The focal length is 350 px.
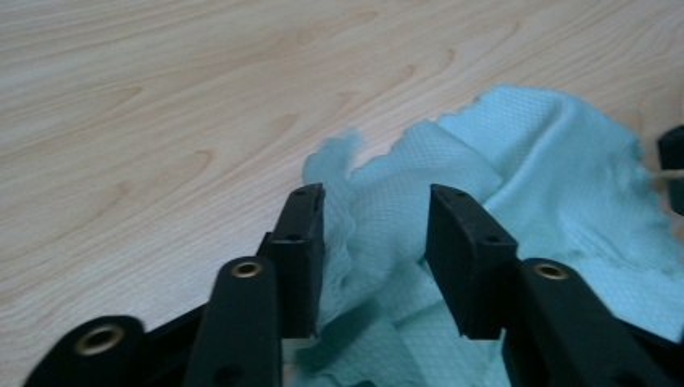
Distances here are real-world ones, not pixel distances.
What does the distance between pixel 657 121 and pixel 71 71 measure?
1.144 feet

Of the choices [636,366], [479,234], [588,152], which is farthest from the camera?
[588,152]

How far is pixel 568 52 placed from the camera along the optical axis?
23.6cm

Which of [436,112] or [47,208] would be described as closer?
[47,208]

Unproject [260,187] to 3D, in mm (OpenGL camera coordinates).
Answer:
(-39, 3, -171)

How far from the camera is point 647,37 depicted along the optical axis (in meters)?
0.248

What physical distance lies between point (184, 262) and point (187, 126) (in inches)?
3.03

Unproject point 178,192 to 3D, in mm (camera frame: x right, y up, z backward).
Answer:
(-78, 0, -168)

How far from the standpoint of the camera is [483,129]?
0.632 feet

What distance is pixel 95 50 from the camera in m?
0.213

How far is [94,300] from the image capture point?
0.141 meters

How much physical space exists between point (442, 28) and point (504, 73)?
55 mm

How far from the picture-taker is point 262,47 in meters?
0.222

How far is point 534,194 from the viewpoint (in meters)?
0.168

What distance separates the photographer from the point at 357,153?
0.184 m

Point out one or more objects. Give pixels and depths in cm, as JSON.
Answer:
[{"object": "cloth", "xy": [523, 176], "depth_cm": 17.0}]

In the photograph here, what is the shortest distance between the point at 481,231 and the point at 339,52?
180mm

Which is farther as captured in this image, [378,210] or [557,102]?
[557,102]
